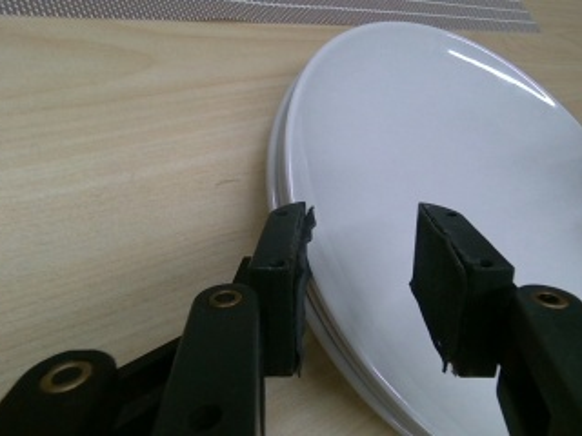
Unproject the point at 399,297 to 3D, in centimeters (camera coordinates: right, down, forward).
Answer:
(3.8, 2.8, 13.6)

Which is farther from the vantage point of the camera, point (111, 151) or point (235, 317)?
point (111, 151)

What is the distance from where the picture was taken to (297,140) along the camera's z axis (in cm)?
13.9

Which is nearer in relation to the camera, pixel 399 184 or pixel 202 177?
pixel 202 177

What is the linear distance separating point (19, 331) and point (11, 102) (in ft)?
0.245

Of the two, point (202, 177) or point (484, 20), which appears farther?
point (484, 20)

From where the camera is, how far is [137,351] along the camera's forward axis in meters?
0.118

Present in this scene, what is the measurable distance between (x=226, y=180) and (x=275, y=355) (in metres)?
0.088

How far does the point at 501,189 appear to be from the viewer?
0.199 metres

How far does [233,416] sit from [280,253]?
0.036 metres

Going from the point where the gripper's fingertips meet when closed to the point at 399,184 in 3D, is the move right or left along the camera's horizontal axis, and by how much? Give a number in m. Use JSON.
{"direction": "right", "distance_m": 0.027}

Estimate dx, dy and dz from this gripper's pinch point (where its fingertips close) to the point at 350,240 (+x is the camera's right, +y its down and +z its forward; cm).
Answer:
(0.0, 0.0, 2.5)

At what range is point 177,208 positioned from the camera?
140mm

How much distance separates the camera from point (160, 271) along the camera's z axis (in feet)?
0.424

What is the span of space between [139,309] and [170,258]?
1.8 centimetres

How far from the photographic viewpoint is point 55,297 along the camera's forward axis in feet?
0.383

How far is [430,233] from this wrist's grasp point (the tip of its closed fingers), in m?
0.028

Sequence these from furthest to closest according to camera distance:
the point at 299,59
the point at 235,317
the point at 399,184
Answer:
the point at 299,59 > the point at 399,184 > the point at 235,317

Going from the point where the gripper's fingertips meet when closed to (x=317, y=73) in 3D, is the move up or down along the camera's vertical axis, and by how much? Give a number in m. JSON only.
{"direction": "up", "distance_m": 0.067}

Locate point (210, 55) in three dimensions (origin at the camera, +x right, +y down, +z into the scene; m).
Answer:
(-0.035, -0.071, 0.175)

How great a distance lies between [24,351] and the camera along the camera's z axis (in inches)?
4.30

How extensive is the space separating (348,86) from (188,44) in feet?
0.232

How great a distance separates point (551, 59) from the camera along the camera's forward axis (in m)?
0.312

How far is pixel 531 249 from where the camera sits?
18.7 cm

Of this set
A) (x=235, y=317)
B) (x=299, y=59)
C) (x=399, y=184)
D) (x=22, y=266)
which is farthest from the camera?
(x=299, y=59)

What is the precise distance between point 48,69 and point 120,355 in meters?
0.102

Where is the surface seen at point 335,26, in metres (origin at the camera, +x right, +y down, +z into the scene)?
(0.025, -0.106, 0.217)
